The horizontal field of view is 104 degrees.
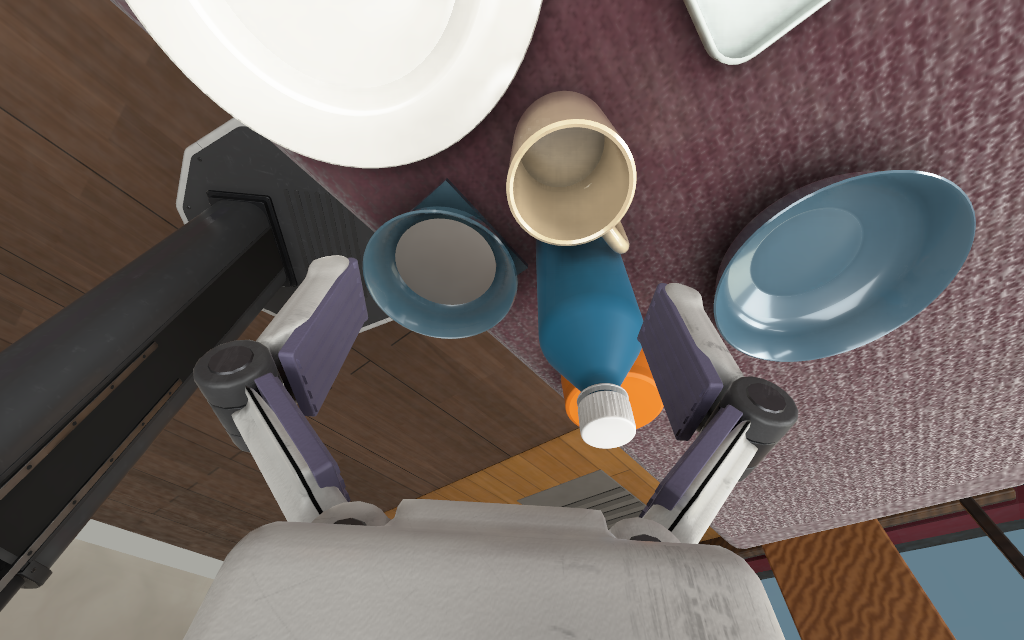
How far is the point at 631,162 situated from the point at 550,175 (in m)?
0.101

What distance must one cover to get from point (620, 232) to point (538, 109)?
101mm

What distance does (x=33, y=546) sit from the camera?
471 mm

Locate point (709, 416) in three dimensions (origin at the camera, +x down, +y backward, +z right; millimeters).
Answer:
(26, -109, 54)

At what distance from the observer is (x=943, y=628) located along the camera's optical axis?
1337 millimetres

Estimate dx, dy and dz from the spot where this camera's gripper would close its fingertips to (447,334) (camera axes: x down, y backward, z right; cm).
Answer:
(2.1, -24.3, -6.0)

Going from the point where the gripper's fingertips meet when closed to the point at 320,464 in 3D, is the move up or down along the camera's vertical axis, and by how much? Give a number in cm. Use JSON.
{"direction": "down", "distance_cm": 3.4}

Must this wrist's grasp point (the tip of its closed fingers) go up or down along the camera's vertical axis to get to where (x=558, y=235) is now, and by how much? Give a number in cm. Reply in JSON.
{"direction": "up", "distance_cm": 4.8}

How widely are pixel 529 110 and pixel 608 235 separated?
10.2cm

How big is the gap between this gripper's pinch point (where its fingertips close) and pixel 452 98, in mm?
203

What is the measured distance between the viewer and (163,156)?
1076 millimetres

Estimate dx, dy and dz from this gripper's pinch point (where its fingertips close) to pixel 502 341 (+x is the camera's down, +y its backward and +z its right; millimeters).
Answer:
(31, -306, -9)

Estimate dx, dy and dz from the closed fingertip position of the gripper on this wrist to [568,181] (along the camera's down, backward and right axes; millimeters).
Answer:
(-103, -181, 47)

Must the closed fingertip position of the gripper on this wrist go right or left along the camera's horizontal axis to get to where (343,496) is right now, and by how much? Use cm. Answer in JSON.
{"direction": "left", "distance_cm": 3.1}

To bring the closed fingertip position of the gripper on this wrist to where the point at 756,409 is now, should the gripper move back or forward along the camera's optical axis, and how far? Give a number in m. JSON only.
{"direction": "back", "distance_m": 0.046}

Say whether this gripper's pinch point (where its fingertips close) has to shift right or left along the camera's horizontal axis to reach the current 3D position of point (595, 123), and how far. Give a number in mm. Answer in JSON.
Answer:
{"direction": "right", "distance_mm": 46}

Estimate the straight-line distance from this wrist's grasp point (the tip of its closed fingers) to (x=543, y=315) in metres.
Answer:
0.122

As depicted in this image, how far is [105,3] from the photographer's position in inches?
34.19

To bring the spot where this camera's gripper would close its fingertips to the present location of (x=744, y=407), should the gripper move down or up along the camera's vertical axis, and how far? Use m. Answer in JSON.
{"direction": "down", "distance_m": 0.027}

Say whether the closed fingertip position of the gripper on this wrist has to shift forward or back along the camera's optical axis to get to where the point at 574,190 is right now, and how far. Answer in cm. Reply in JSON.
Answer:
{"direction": "forward", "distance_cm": 17.5}
